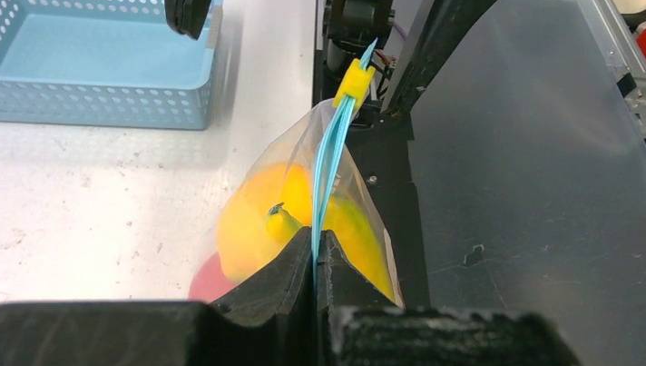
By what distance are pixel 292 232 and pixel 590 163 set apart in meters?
0.55

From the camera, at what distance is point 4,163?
1.472ft

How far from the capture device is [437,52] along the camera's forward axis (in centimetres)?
12.6

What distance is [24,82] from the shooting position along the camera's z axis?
40.8cm

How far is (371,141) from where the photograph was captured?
0.52 metres

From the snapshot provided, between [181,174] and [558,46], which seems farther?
[558,46]

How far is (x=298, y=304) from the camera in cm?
8.0

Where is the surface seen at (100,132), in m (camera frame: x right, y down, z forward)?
(-0.272, -0.062, 0.483)

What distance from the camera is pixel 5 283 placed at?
0.38 metres

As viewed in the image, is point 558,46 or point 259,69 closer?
point 259,69

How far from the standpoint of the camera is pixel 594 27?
720mm

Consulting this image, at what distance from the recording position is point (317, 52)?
0.60 m

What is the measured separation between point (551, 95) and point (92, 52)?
68.0 cm

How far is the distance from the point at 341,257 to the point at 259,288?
30 mm

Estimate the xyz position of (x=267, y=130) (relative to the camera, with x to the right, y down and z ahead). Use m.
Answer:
(-0.072, -0.068, 0.514)

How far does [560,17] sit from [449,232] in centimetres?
53.6

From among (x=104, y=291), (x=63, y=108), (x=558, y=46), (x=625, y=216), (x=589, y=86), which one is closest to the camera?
(x=104, y=291)

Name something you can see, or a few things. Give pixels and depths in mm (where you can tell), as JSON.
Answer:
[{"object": "zipper", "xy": [325, 168], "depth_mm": 138}, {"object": "zip-top bag", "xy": [353, 200]}]
